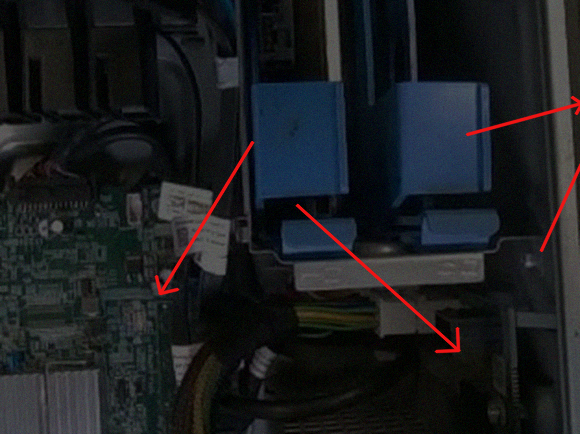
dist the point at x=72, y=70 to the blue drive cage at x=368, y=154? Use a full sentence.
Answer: The point at x=72, y=70 and the blue drive cage at x=368, y=154 are 3.8 inches apart.
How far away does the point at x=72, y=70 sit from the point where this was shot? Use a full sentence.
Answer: The estimated depth of the point at x=72, y=70 from the camera is 8.9 inches.
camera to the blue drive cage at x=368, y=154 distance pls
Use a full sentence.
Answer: The estimated depth of the blue drive cage at x=368, y=154 from the camera is 7.8 inches.
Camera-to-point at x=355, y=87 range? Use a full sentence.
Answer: The point at x=355, y=87 is at a depth of 8.5 inches.
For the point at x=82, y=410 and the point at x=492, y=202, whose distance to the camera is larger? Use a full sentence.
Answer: As for the point at x=82, y=410 and the point at x=492, y=202, the farther away is the point at x=82, y=410.
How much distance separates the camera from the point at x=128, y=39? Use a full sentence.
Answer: The point at x=128, y=39 sits 9.0 inches from the camera.
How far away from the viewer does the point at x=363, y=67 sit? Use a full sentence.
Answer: The point at x=363, y=67 has a depth from the camera of 8.3 inches.
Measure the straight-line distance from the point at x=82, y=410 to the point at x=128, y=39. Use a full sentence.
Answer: distance from the point at x=82, y=410 to the point at x=128, y=39 is roughly 6.0 inches
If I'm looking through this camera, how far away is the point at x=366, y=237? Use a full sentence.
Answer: The camera depth at the point at x=366, y=237 is 7.2 inches.
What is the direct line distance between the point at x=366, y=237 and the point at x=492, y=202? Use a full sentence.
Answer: In the real scene, the point at x=366, y=237 and the point at x=492, y=202 are separated by 1.3 inches, point to point.
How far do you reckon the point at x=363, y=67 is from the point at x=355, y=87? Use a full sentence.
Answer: The point at x=363, y=67 and the point at x=355, y=87 sit about 0.3 inches from each other.
